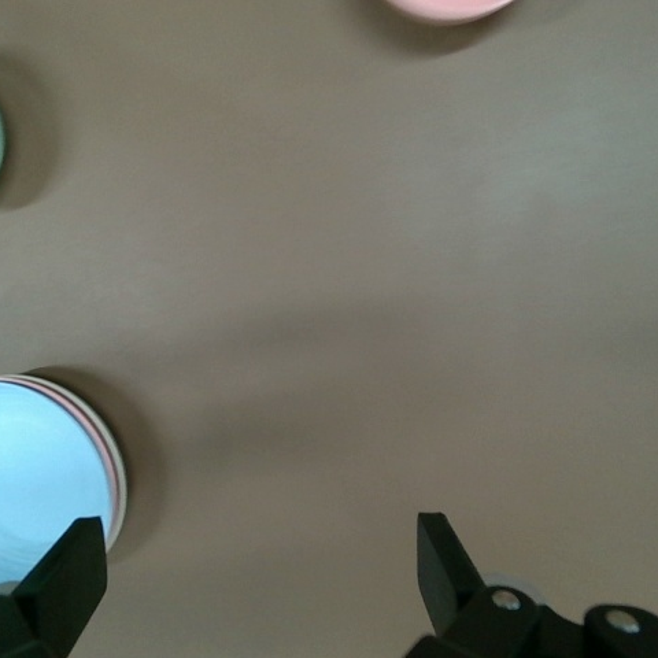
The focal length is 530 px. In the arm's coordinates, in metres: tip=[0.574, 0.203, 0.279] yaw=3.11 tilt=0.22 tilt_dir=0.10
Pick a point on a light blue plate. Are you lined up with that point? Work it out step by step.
Light blue plate: pixel (6, 466)
Spot straight below the gripper: (355, 354)
Gap right in the image ≈ -0.305 m
Gap up in the image ≈ -0.103 m
Image right, in the arm's axes = (cos(yaw), sin(yaw)) = (cos(3.11), sin(3.11)) = (-1.000, 0.032)
Image up, in the arm's axes = (-sin(yaw), cos(yaw)) = (-0.032, -1.000)
Move = gap right · image right + gap up · image up = -0.305 · (-1.000, 0.032) + (-0.103) · (-0.032, -1.000) = (0.308, 0.093) m
Target = tip + move = (0.574, 0.203) + (0.308, 0.093) = (0.882, 0.296) m
Length of the move = √(0.308² + 0.093²) = 0.322 m
Lined up (within 0.02 m)? 0.322 ≥ 0.02, so no
